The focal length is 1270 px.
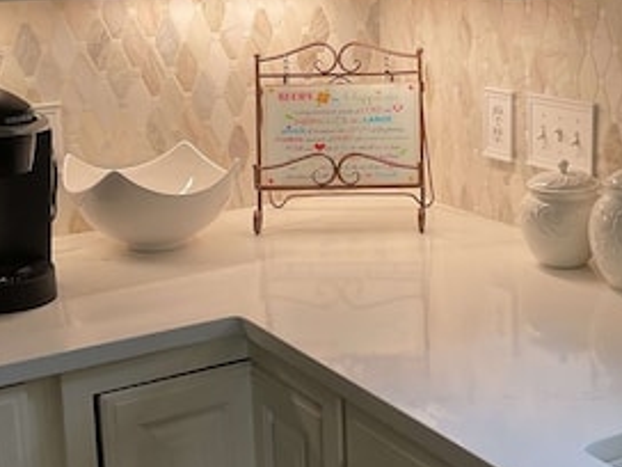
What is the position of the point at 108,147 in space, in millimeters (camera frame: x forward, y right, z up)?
(2260, -353, 151)

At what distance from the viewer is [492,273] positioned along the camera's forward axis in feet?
6.23

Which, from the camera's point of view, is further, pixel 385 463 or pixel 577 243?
pixel 577 243

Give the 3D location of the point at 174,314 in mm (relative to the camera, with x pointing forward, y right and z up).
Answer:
(1787, -187, -112)

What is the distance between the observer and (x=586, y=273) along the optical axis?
6.13 feet

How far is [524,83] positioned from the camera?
2.07 m

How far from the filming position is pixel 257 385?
1.79m

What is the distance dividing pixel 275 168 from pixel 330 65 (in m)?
0.29

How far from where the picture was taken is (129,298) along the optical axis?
1.87 meters

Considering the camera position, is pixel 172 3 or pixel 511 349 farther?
pixel 172 3

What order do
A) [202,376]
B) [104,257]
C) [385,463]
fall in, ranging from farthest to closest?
1. [104,257]
2. [202,376]
3. [385,463]

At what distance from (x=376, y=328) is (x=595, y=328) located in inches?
11.4

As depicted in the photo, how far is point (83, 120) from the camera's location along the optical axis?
2228 mm

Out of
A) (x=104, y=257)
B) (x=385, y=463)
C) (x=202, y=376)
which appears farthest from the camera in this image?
(x=104, y=257)

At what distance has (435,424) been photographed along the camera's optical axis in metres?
1.36

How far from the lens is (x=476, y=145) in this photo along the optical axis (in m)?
2.21

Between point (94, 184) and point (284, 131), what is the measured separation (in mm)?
345

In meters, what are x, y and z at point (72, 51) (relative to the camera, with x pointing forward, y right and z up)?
(2.19, -0.40, 0.31)

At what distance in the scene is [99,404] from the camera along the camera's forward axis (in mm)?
1715

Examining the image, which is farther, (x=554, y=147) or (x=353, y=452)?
(x=554, y=147)

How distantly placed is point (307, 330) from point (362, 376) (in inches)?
7.5

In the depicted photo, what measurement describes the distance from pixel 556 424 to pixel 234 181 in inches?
41.7

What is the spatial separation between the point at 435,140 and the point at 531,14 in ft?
1.20
